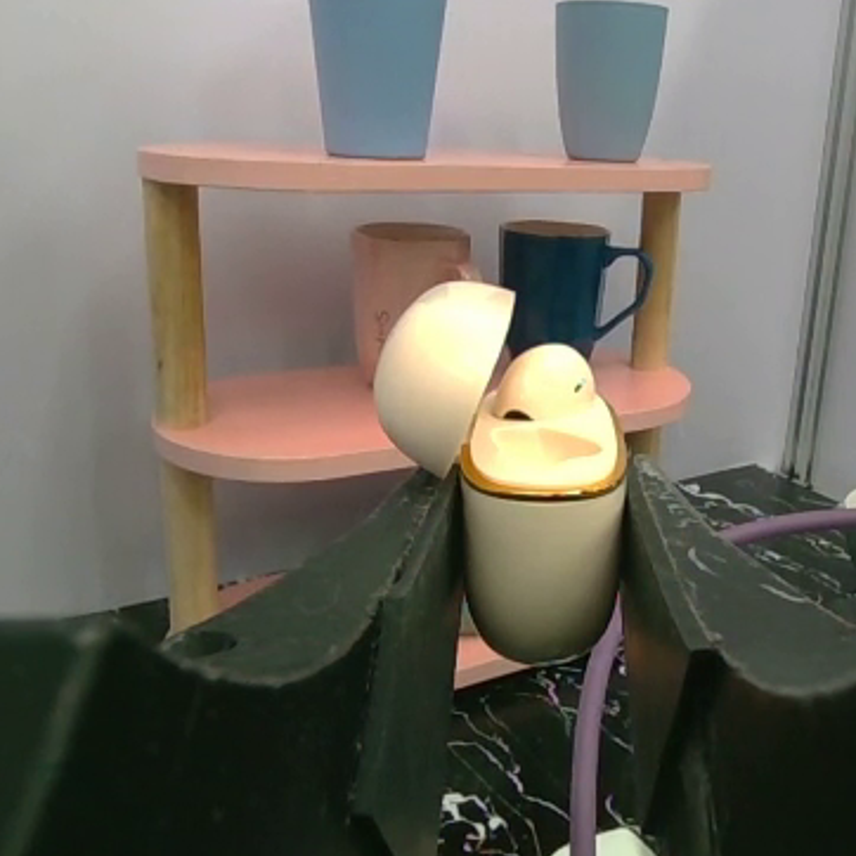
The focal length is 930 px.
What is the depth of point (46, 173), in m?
0.613
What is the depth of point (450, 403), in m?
0.117
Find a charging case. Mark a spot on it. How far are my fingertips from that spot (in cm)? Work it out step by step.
Where the fingertips would meet: at (540, 476), depth ≈ 14.9 cm
Charging case: at (535, 443), depth ≈ 11.8 cm
Forward = object depth − fingertip depth = 11.8 − 14.9 = -3.1 cm
Right of the fingertips ≈ 0.0 cm
Down from the fingertips ≈ -0.8 cm
Distance = √(forward² + right² + down²) = √((-3.1)² + 0.0² + (-0.8)²) = 3.2 cm
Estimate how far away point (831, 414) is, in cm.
109.0
